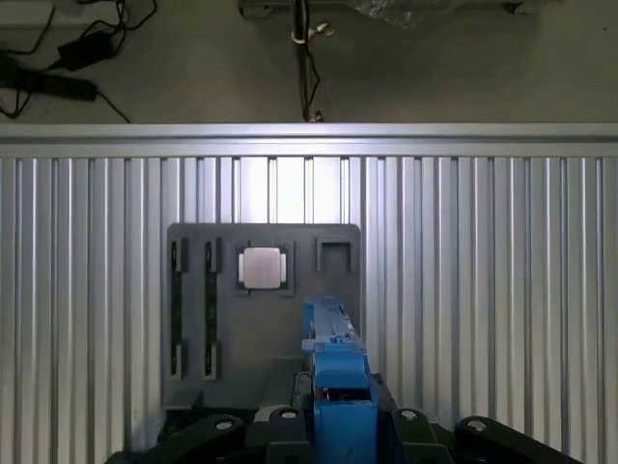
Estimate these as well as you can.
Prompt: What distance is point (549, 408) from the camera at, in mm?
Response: 406 mm

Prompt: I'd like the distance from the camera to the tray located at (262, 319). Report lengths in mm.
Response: 404 mm

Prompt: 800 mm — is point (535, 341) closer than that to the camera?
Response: yes

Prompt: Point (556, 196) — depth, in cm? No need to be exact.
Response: 41 cm

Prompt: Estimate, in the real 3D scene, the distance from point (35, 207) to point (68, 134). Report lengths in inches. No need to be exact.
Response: 3 in

